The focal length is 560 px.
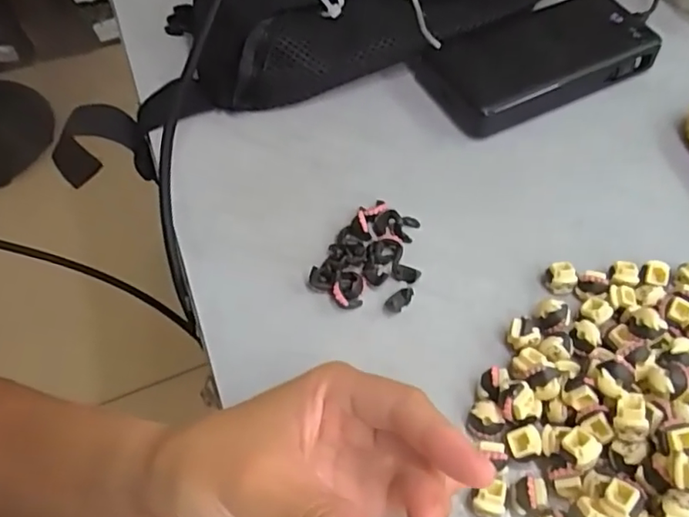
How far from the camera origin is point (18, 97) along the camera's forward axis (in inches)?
63.46

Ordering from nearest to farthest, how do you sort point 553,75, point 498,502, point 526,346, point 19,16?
point 498,502 → point 526,346 → point 553,75 → point 19,16

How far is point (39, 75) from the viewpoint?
162.2 centimetres

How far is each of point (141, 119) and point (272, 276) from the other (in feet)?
0.514

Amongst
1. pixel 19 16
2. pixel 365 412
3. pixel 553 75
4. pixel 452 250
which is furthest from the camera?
pixel 19 16

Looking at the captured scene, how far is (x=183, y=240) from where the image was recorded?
0.321m

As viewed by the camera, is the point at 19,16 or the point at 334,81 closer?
the point at 334,81

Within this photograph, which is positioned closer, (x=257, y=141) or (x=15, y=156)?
(x=257, y=141)

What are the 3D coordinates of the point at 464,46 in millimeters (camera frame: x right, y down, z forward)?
(80, -140, 370)

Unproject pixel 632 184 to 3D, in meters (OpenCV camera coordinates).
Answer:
(0.178, -0.046, 0.329)

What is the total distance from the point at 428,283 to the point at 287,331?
77mm

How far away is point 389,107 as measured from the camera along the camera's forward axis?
0.377 meters

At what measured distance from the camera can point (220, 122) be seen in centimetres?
37.7

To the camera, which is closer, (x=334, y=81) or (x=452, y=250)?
(x=452, y=250)

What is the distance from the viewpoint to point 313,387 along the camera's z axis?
211 millimetres

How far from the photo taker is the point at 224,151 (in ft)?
1.190

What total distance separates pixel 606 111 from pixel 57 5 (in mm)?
1603

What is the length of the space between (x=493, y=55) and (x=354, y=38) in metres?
0.090

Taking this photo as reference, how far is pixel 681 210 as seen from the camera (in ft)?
1.033

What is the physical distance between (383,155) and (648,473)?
23.1 cm

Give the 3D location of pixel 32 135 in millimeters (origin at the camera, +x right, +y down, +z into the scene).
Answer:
(-794, -313, 1605)

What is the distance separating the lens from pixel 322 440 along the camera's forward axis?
0.711 feet

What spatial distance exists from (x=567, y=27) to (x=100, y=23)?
5.056 feet
